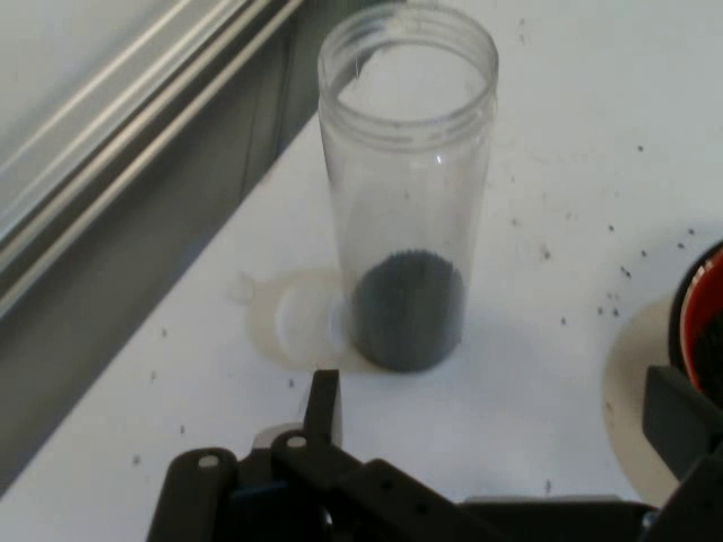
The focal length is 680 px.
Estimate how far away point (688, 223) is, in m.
0.408
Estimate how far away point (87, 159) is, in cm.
48.5
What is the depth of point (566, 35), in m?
0.506
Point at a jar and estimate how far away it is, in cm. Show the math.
Location: (408, 192)
Edge pixels: (329, 186), (484, 186)
Apparent span = 484 - 329 = 155 px
Physical span ≈ 5.9 cm
Depth = focal length × physical span / apparent span = 680 × 5.9 / 155 = 25.9 cm
